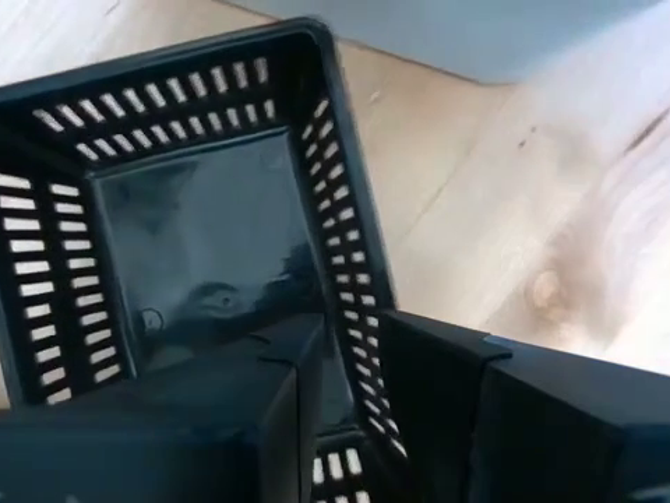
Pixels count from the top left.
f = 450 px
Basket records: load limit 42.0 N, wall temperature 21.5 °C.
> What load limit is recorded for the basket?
42.0 N
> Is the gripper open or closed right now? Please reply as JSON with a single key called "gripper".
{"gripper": "open"}
> Based on this photo, what's the distance between the black basket at (204, 238) and the point at (302, 355) in inches?
5.0 inches
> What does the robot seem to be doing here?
Possibly gripping or moving a basket
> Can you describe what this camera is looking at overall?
The camera looks down at a black plastic basket with slotted sides, resting on a light wooden surface. Two dark gripper fingers reach in from the bottom of the view, and part of a flat grey-blue object shows at the top right.
